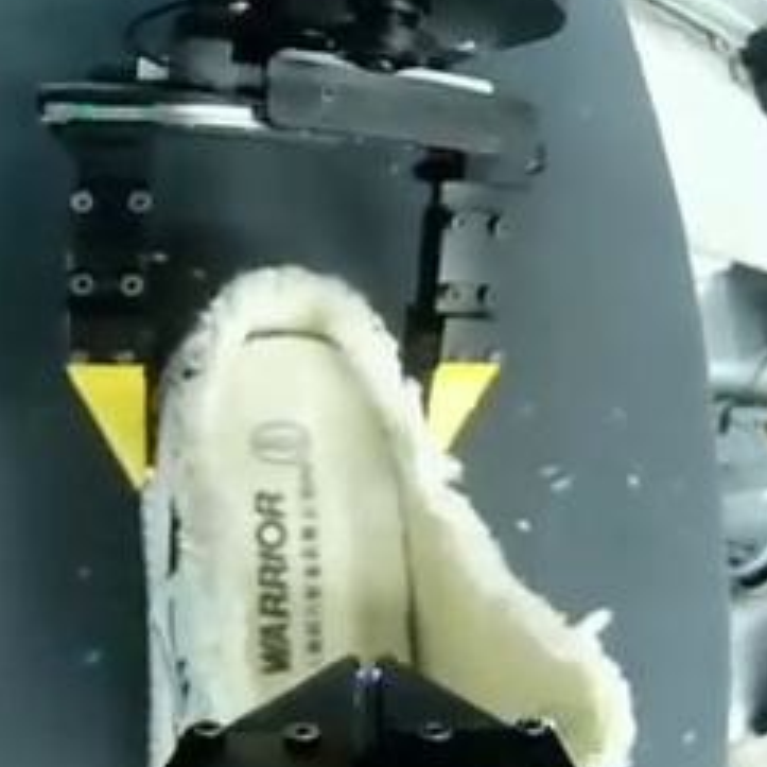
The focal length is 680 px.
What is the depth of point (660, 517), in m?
0.278
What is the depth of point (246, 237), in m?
0.220
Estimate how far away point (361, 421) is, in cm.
18.8
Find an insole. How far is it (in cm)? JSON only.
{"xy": [329, 564], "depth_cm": 17.8}
